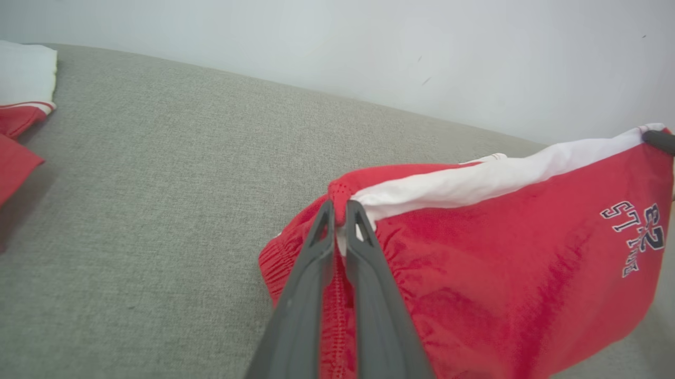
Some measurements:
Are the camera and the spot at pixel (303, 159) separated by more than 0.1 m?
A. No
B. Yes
B

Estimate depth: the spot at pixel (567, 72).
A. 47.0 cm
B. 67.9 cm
A

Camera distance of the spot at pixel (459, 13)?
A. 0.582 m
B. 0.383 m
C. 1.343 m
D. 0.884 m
B

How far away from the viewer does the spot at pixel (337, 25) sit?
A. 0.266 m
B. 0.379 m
B

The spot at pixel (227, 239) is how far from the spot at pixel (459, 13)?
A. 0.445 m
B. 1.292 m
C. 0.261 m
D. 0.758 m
A

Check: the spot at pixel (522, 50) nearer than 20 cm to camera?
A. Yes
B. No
B

